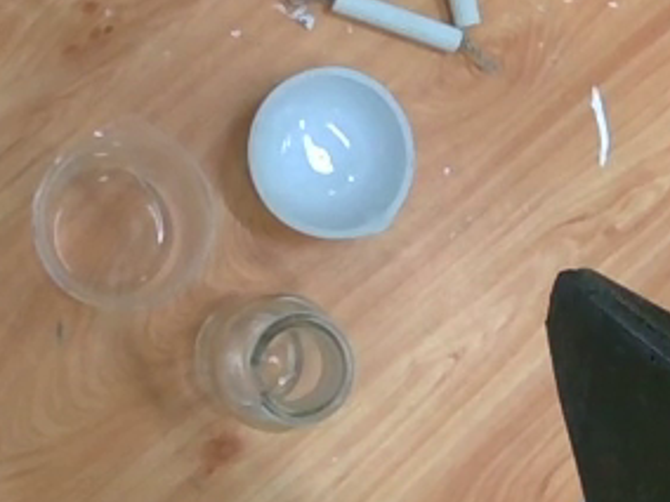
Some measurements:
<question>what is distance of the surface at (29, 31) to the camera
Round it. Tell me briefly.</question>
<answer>38 centimetres or so.</answer>
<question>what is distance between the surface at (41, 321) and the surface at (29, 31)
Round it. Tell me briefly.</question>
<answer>Roughly 11 centimetres in a straight line.</answer>
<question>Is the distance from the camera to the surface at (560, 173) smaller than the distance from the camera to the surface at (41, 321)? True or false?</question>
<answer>False.</answer>
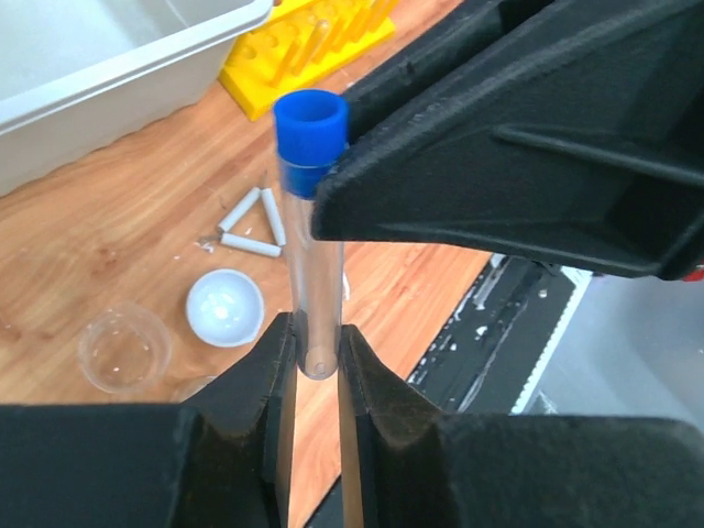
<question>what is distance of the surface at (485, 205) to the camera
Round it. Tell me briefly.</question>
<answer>10 centimetres or so.</answer>
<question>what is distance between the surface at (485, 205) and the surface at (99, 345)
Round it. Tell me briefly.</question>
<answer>Roughly 35 centimetres in a straight line.</answer>
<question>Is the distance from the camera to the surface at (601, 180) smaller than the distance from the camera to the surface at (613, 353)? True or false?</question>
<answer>True.</answer>
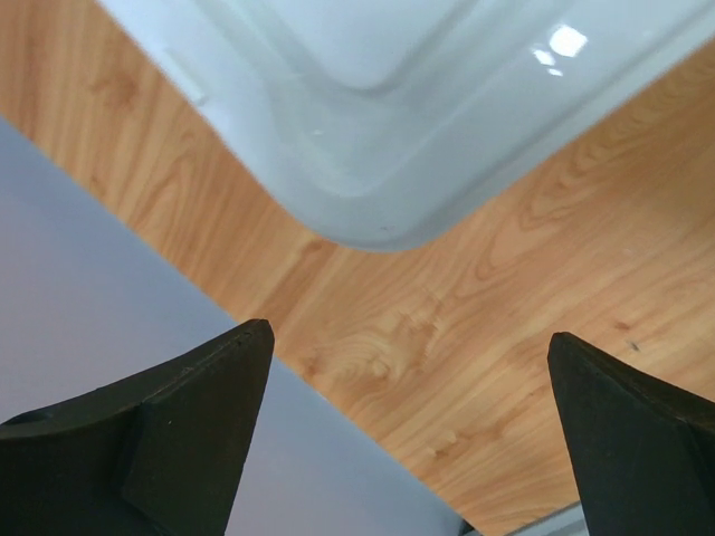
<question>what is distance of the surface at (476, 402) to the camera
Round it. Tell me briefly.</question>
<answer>33 centimetres or so.</answer>
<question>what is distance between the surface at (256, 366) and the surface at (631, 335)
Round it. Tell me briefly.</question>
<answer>Roughly 22 centimetres in a straight line.</answer>
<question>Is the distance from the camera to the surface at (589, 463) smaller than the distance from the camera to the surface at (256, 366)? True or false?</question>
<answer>True.</answer>
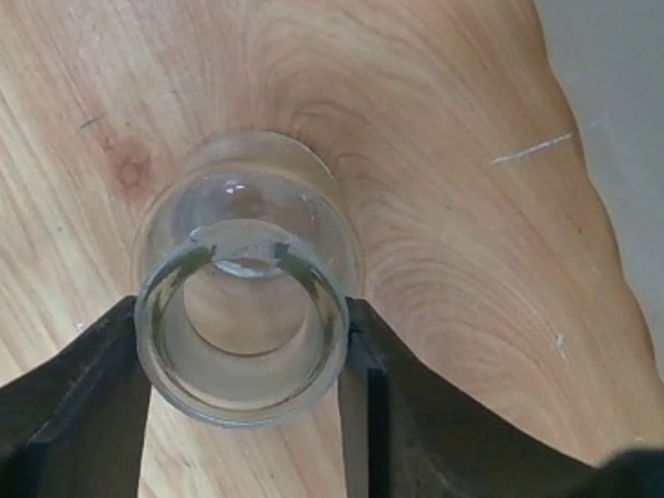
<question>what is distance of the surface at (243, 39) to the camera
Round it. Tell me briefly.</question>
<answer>19 centimetres or so.</answer>
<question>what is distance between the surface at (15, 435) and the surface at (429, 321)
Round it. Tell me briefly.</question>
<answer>Roughly 15 centimetres in a straight line.</answer>
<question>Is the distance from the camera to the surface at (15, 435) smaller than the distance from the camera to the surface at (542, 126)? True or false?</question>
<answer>True.</answer>
